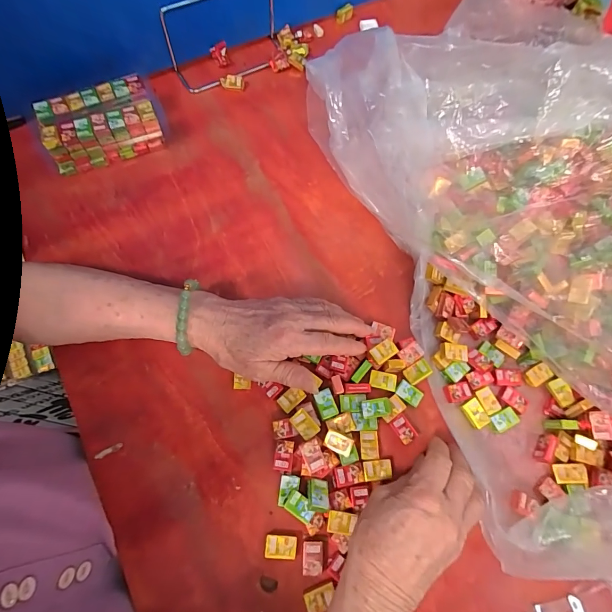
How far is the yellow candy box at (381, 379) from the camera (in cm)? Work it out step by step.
Opposite edges: (369, 377), (397, 384)
Real span ≈ 2.7 cm
Apparent span = √((397 - 369)² + (384 - 377)²) = 29 px
Focal length ≈ 360 px
Depth = focal length · real span / apparent span = 360 · 2.7 / 29 = 33.5 cm
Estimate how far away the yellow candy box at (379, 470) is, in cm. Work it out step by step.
Opposite edges: (363, 470), (392, 470)
Real span ≈ 2.7 cm
Apparent span = 392 - 363 = 29 px
Depth = focal length · real span / apparent span = 360 · 2.7 / 29 = 33.5 cm
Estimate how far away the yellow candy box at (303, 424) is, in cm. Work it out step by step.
Opposite edges: (294, 413), (316, 435)
Real span ≈ 2.8 cm
Apparent span = √((316 - 294)² + (435 - 413)²) = 31 px
Depth = focal length · real span / apparent span = 360 · 2.8 / 31 = 32.5 cm
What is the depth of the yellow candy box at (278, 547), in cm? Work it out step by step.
Opposite edges: (264, 547), (297, 547)
Real span ≈ 2.7 cm
Apparent span = 297 - 264 = 33 px
Depth = focal length · real span / apparent span = 360 · 2.7 / 33 = 29.5 cm
